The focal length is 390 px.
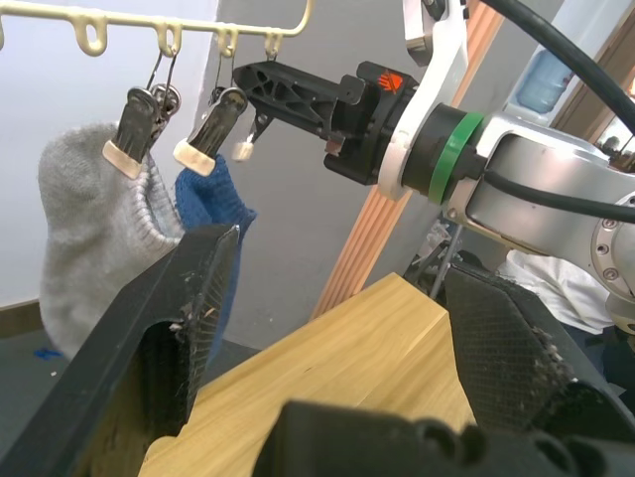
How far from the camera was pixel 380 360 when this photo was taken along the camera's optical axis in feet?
1.426

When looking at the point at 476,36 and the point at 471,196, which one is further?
the point at 476,36

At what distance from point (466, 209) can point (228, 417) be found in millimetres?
280

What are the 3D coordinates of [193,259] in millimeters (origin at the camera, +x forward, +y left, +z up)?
(74, 24, -4)

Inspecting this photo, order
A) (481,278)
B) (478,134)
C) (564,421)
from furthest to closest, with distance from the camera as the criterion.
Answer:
(478,134)
(481,278)
(564,421)

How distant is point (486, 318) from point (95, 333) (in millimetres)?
73

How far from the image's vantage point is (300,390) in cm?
38.3

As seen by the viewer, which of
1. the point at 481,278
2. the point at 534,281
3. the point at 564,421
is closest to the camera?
the point at 564,421

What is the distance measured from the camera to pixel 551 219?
16.7cm

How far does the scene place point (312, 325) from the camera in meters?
0.462

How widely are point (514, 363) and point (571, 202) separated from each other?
10.9cm

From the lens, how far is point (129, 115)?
17.8 cm

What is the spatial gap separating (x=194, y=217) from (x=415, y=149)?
11.4 cm

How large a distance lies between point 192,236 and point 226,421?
0.308 metres

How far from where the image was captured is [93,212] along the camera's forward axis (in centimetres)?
20.2

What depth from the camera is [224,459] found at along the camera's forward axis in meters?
0.311

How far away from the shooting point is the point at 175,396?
0.214ft

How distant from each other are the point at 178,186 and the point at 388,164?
0.339 ft

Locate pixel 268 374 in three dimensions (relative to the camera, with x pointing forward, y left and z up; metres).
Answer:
(0.391, 0.052, -0.136)

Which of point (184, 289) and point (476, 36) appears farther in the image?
point (476, 36)

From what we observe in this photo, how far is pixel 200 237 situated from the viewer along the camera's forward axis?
3.22 inches

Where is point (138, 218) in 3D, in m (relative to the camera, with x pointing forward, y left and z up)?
(0.193, 0.090, 0.010)
